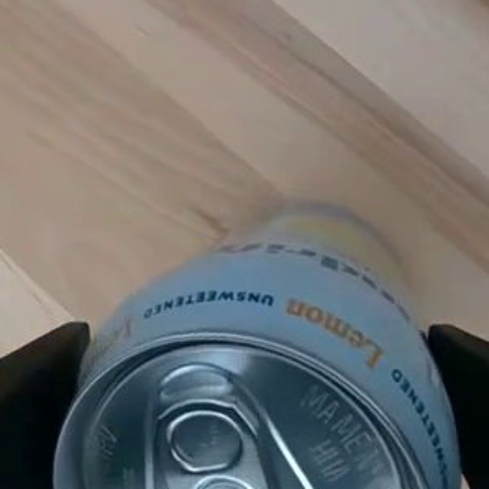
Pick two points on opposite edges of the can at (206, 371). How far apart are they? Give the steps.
True span ≈ 5.5 cm
Edges: (81, 371), (437, 371)
Span in pixels = 437 - 81 = 356 px
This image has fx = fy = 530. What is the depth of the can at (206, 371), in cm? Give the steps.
Depth = focal length · true span / span in pixels = 530 · 5.5 / 356 = 8.2 cm
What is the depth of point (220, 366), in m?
0.073
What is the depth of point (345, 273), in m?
0.088
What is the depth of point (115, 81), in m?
0.173
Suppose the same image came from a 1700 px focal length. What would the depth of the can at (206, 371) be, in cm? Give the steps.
Depth = focal length · true span / span in pixels = 1700 · 5.5 / 356 = 26.3 cm
